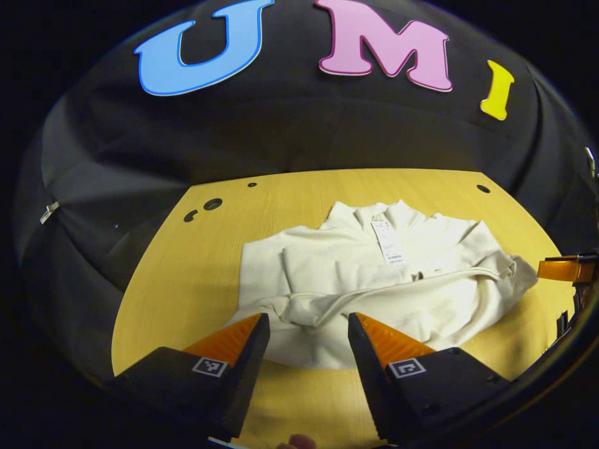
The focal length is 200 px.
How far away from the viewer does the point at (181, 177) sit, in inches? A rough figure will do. The point at (181, 177) sits 21 inches from the camera.
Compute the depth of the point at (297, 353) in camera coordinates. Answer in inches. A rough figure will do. From where the picture was taken, the point at (297, 353) is about 7 inches away.
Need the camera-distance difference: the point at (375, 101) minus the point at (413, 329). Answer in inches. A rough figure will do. How much farther the point at (375, 101) is than the point at (413, 329) from the camera: 8 inches.
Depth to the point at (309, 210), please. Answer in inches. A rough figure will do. The range from the camera to the point at (309, 210) is 17 inches.
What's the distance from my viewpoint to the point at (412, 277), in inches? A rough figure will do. By my estimate, the point at (412, 277) is 10 inches from the camera.
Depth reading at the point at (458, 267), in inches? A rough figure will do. The point at (458, 267) is at a depth of 10 inches.
